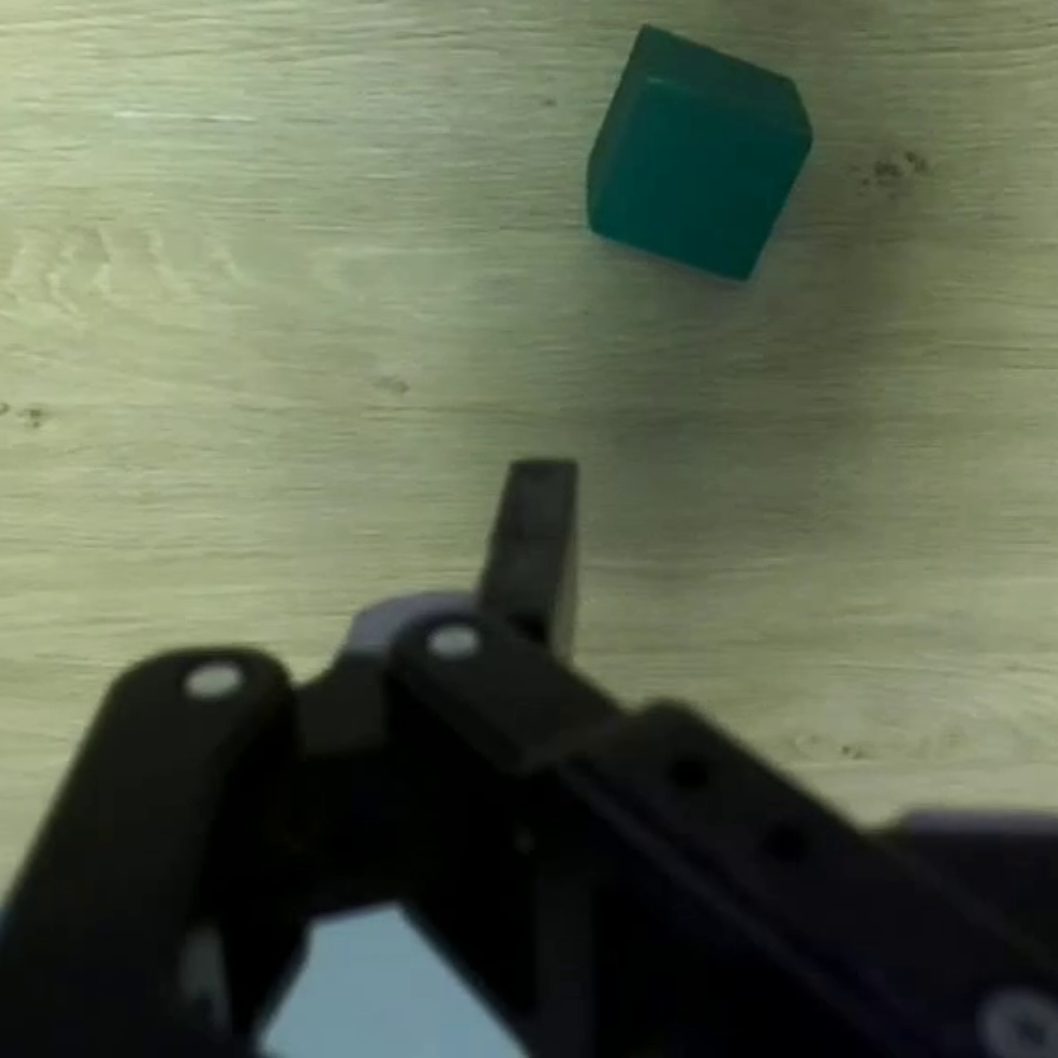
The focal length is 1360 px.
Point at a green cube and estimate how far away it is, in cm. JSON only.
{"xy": [700, 151], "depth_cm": 38.0}
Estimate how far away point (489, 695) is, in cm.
10.8
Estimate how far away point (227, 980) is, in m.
0.093
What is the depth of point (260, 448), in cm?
47.8
